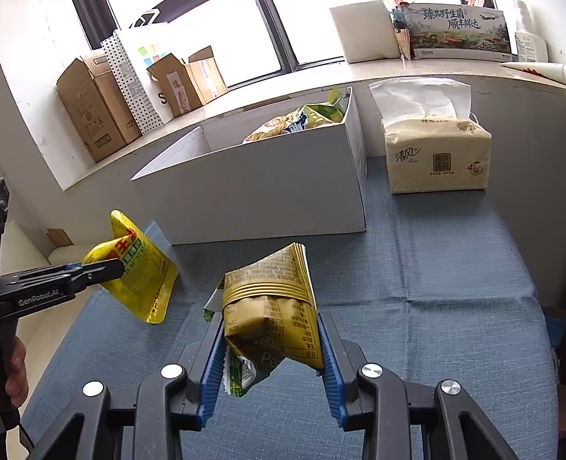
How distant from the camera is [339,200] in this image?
268 mm

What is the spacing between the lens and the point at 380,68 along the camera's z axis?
17.35 inches

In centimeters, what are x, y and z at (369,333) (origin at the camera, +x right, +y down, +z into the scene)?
(6.8, 7.8, 19.0)

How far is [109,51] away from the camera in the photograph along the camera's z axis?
0.60 metres

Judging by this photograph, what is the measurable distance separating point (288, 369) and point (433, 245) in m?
0.18

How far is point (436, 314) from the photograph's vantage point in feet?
0.59

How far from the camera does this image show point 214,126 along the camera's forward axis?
0.47 meters

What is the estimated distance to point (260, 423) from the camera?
0.15m

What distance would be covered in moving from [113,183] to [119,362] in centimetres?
56.8

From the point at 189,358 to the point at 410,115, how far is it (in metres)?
0.34

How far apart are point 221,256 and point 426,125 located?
0.984 feet

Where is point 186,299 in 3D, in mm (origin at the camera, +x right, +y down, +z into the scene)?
(-108, 77, 283)

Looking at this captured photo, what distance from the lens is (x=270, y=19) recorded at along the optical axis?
733 millimetres

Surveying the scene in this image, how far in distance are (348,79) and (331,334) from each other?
412mm

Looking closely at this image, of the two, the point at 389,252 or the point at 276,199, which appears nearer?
the point at 389,252

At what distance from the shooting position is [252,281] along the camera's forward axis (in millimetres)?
112

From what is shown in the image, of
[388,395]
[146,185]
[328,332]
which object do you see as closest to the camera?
[388,395]

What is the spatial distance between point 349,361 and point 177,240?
350 millimetres

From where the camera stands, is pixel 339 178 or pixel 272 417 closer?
pixel 272 417

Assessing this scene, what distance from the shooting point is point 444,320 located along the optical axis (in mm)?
174

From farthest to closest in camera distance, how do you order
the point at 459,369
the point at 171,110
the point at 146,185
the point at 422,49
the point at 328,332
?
the point at 171,110
the point at 422,49
the point at 146,185
the point at 459,369
the point at 328,332

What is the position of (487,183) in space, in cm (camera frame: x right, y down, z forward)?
(27.4, -6.8, 28.0)

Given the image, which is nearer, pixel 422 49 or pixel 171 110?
pixel 422 49
